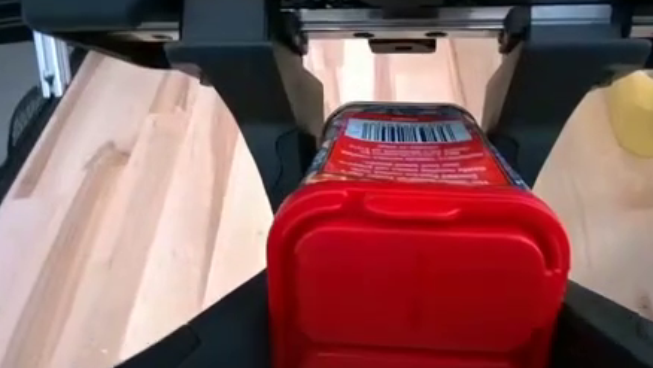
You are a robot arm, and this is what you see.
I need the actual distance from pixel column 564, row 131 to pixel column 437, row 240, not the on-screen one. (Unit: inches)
Roughly 12.6 inches.
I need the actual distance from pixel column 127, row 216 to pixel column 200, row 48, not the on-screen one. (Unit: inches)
Roughly 11.2 inches.
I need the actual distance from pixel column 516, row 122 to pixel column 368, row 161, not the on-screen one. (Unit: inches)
Roughly 1.8 inches.
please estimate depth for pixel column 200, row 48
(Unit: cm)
11.6 centimetres or so.
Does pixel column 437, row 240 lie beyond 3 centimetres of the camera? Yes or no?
yes
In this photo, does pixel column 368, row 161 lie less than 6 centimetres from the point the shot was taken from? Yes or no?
no
